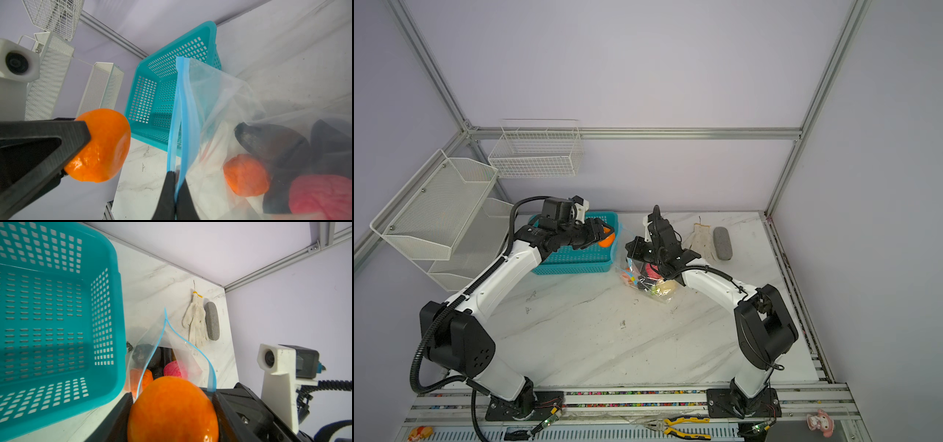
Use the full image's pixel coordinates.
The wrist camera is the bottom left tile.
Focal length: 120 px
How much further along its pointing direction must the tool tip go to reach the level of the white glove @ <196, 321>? Along where the gripper points, the separation between its tips and the white glove @ <196, 321> is 39.4 centimeters.
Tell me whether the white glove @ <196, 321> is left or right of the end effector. The lateral correction needed for the white glove @ <196, 321> is to the right.
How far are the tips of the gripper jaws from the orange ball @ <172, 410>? The orange ball @ <172, 410> is located 2.3 centimeters from the end effector's fingertips.
